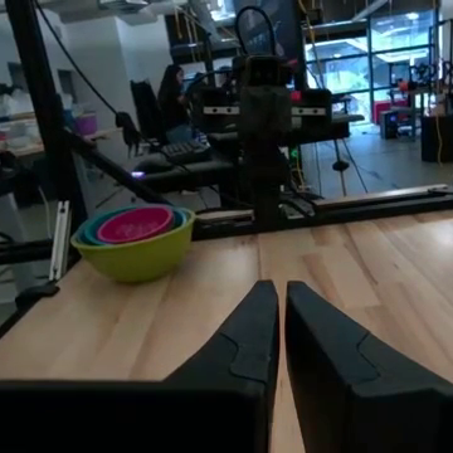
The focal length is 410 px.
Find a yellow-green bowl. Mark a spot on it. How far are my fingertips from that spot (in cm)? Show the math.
Where the fingertips would meet: pixel (279, 299), depth ≈ 10.9 cm
Yellow-green bowl: pixel (134, 256), depth ≈ 57.5 cm
Ahead = object depth - fingertip depth = 57.5 - 10.9 = 46.6 cm
Right of the fingertips ≈ -15.8 cm
Down from the fingertips ≈ 1.9 cm
Straight-line distance = √(ahead² + right² + down²) = √(46.6² + (-15.8)² + 1.9²) = 49.2 cm
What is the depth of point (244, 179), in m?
0.745
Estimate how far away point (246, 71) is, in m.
0.594
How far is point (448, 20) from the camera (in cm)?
502.4
